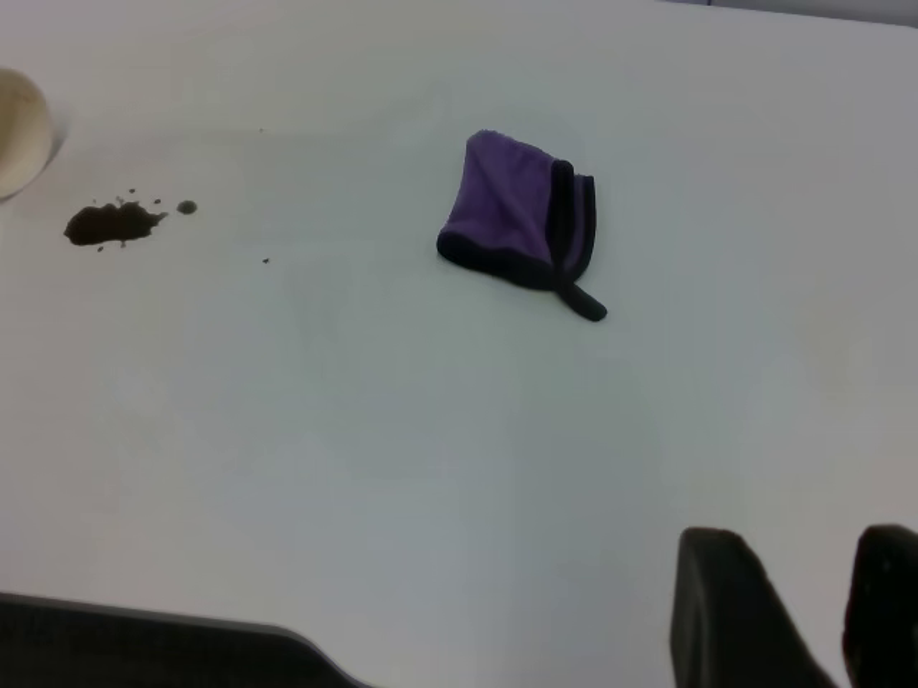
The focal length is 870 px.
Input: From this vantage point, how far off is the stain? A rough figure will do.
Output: Roughly 24 inches.
